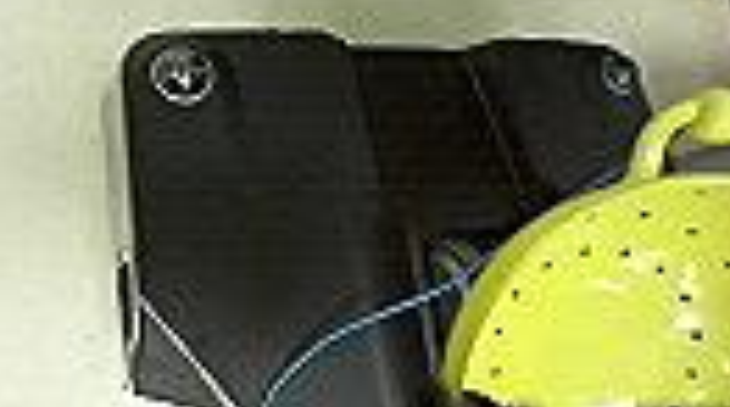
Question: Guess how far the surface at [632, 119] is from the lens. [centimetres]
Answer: 64

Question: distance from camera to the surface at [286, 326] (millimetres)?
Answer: 410

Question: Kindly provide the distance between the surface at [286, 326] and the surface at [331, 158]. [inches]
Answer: 6

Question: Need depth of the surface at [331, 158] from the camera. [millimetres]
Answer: 471

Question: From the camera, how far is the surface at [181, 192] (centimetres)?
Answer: 42

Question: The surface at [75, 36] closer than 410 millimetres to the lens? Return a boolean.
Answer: false

